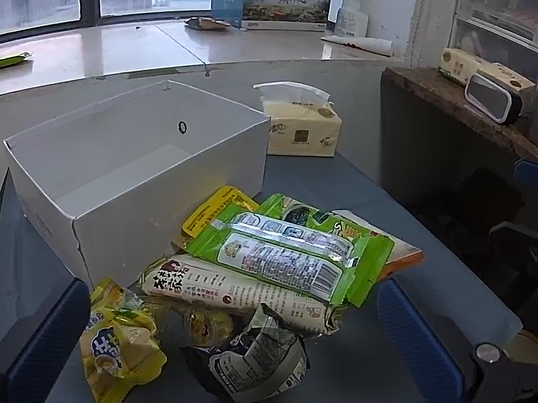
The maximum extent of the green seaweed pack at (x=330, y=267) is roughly 172 mm.
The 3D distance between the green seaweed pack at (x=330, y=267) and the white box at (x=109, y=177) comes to 365 mm.
